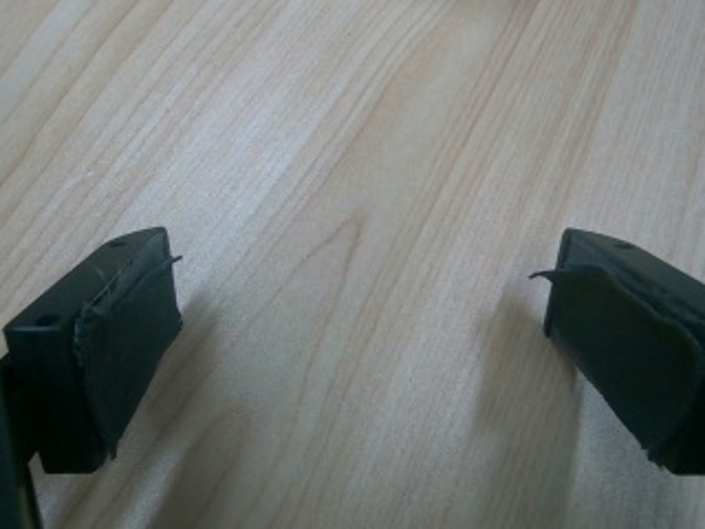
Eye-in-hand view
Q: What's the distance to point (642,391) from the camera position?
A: 73mm
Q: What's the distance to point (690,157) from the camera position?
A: 126mm
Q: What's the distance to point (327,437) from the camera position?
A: 92mm
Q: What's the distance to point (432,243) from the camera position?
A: 111mm
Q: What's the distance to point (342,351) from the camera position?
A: 99mm
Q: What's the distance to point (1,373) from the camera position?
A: 59mm
